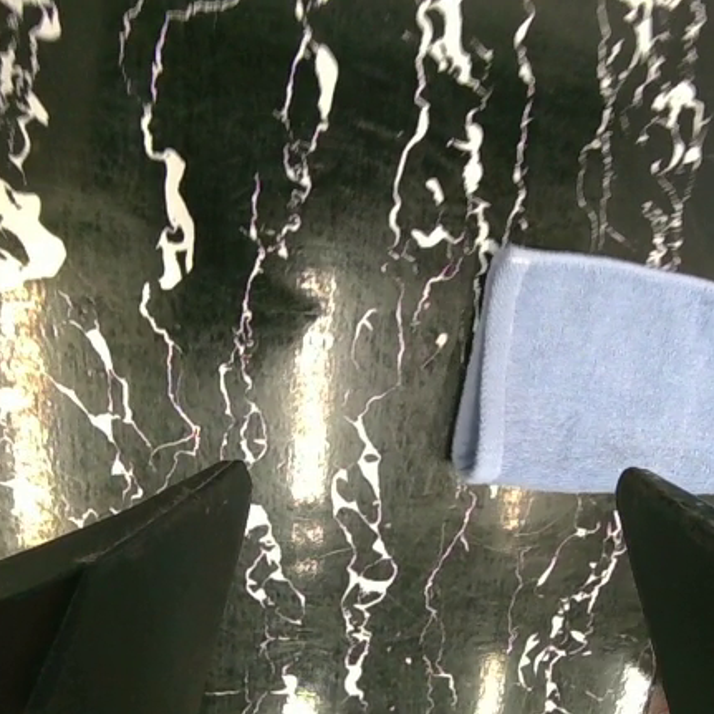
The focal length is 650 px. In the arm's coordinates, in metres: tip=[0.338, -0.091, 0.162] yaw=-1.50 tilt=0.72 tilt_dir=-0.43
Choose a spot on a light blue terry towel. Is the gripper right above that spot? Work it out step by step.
Light blue terry towel: at (610, 365)
Spot straight below the gripper: (299, 359)
Offset right in the image ≈ 0.157 m
Offset up in the image ≈ -0.010 m
Image right, in the arm's axes = (cos(yaw), sin(yaw)) = (cos(-1.50), sin(-1.50)) = (0.071, -0.997)
Image up, in the arm's axes = (-sin(yaw), cos(yaw)) = (0.997, 0.071)
Move = offset right · image right + offset up · image up = 0.157 · (0.071, -0.997) + (-0.010) · (0.997, 0.071) = (0.001, -0.157) m
Goal = tip + move = (0.338, -0.091) + (0.001, -0.157) = (0.339, -0.248) m
Distance to move = √(0.001² + (-0.157)²) = 0.157 m
Lined up (within 0.02 m)? 0.157 ≥ 0.02, so no
